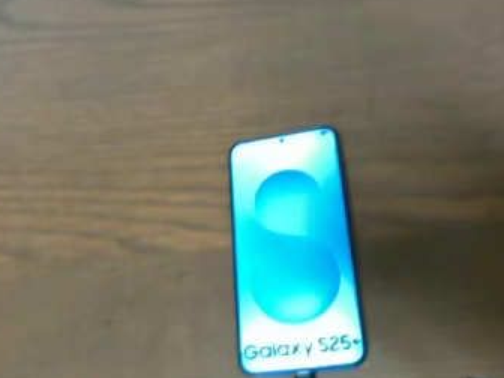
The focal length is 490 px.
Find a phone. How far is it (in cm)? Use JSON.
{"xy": [294, 273], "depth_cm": 29.7}
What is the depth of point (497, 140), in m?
0.309
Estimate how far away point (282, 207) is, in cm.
31.2
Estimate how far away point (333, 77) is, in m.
0.348
